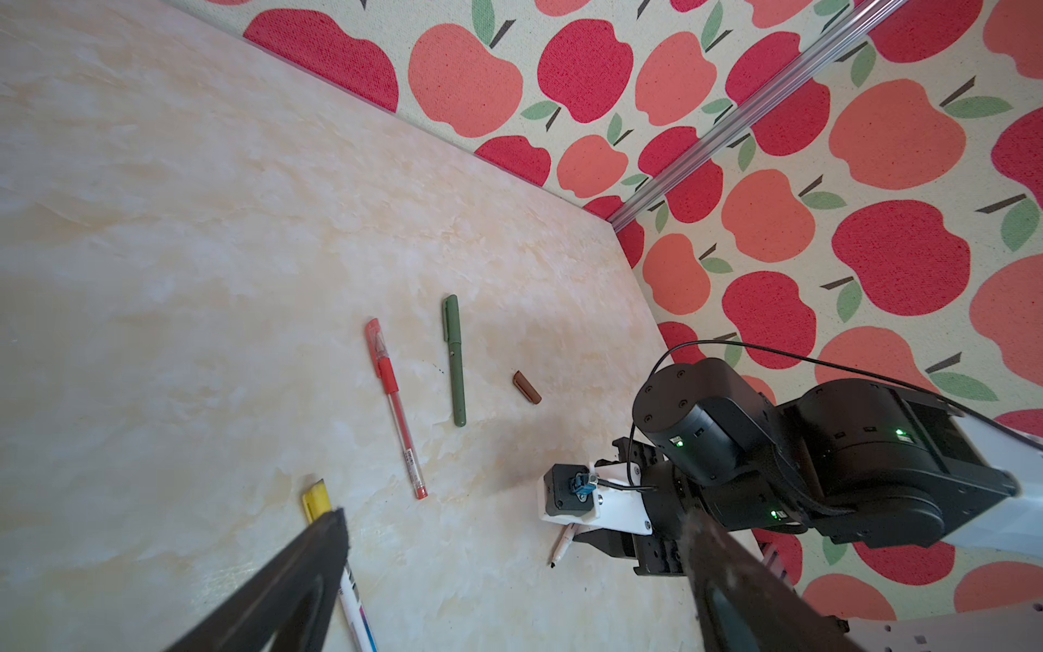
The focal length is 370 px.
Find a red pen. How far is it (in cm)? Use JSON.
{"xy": [375, 336], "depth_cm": 32.6}
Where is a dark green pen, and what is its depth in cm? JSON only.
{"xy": [451, 306], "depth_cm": 40.1}
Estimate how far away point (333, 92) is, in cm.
44.7
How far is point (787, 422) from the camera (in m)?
0.235
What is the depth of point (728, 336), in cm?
77.5
